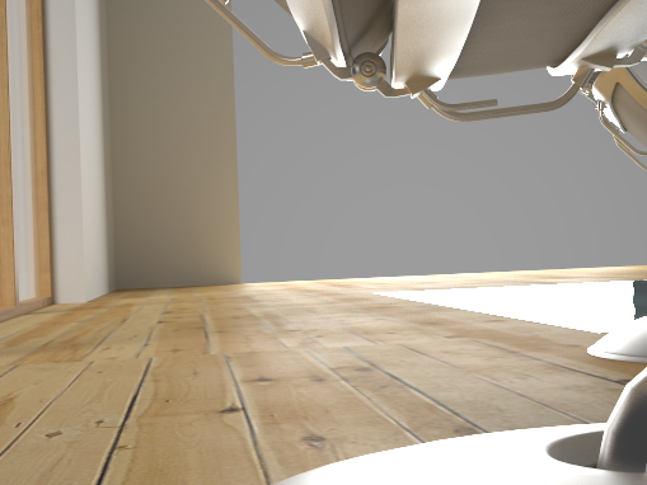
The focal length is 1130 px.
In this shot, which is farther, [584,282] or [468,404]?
[584,282]

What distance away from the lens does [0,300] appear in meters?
3.54

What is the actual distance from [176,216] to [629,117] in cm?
557

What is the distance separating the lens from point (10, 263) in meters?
3.70

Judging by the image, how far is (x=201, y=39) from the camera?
22.6 feet

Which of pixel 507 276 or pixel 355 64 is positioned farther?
pixel 507 276

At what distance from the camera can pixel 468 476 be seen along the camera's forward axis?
0.47 metres

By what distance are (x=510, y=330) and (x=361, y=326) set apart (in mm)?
405

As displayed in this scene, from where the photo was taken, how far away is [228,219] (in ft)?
22.6

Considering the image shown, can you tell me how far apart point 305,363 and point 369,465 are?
1.11 metres

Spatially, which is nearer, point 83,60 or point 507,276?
point 83,60

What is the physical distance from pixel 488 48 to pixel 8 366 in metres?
1.42

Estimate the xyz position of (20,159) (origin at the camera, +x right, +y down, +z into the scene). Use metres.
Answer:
(-1.07, -0.30, 4.08)

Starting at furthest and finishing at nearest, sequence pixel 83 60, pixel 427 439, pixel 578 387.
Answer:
pixel 83 60 → pixel 578 387 → pixel 427 439

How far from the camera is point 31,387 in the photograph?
1.50m

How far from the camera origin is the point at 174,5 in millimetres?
6878

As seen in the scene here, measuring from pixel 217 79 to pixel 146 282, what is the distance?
1300 millimetres

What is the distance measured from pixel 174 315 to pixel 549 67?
2642 millimetres

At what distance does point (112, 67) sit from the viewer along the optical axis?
683 centimetres

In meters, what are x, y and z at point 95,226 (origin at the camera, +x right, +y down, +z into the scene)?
(-1.07, -0.08, 5.43)

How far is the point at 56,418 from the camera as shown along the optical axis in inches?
46.8

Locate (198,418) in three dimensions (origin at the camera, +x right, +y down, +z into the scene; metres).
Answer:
(-0.12, 0.17, 1.13)

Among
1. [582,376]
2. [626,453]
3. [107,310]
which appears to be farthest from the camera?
[107,310]
